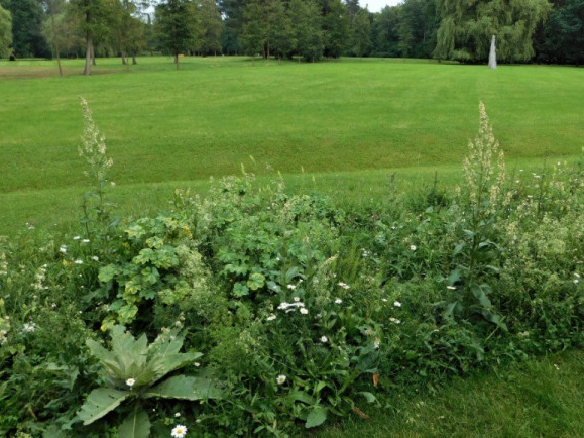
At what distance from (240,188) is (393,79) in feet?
87.9

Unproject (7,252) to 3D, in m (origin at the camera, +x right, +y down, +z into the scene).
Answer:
(-3.17, 0.38, 5.49)

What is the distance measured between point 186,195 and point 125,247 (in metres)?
1.70

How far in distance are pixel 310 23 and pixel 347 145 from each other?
57.2m

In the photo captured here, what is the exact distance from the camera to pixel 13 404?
11.2 ft

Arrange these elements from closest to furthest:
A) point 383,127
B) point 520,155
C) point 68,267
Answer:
point 68,267 < point 520,155 < point 383,127

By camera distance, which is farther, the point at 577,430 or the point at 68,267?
the point at 68,267

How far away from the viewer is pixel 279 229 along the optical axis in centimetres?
489

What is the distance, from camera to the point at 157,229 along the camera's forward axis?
460cm

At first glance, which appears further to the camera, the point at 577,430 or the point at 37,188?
the point at 37,188

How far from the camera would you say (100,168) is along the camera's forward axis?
4.96 metres

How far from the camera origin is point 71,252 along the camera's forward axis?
17.7 ft

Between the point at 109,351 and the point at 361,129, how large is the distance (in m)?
13.2

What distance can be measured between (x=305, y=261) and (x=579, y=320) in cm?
261

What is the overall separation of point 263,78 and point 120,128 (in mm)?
17849

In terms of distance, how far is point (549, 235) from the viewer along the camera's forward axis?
193 inches

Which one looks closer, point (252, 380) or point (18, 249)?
point (252, 380)

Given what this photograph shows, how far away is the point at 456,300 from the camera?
426 centimetres

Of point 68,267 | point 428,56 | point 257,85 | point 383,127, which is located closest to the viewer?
point 68,267

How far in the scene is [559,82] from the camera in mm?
28434

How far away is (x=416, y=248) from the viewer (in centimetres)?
521

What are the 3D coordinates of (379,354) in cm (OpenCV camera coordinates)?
(69, 107, 367)

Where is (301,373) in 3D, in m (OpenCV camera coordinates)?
(0.07, 1.17, 3.54)
